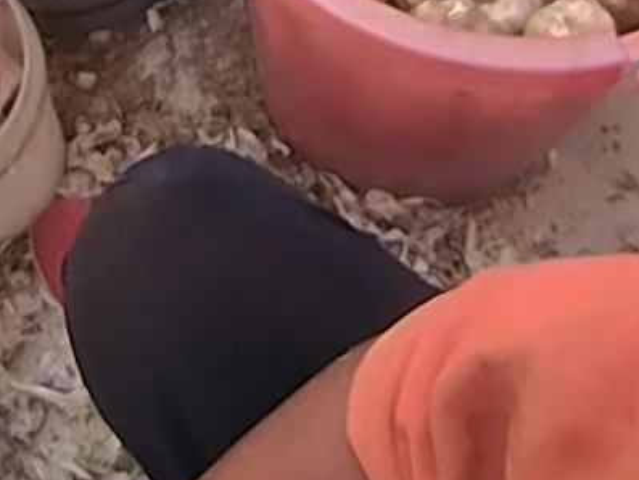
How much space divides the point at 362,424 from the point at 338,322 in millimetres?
93

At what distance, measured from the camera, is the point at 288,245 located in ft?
1.345

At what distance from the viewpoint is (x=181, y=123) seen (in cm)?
89.9

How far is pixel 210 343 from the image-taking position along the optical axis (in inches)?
15.40

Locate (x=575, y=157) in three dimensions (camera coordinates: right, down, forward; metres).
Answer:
(0.219, -0.074, 0.934)

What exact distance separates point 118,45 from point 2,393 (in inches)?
13.33

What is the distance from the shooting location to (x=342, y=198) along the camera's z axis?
85.9cm

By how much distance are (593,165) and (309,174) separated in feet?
0.820

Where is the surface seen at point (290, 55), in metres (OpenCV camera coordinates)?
(-0.022, -0.134, 0.736)

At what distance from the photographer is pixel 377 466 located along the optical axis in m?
0.318

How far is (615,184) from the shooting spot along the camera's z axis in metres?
0.934

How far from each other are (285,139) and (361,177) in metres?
0.077

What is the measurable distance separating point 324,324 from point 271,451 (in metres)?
0.075

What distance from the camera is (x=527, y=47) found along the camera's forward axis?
58.0 centimetres

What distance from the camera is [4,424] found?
2.579 ft

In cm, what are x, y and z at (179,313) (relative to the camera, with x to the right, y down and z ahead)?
(-5.4, 2.8, 38.8)

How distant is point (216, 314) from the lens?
39.3cm
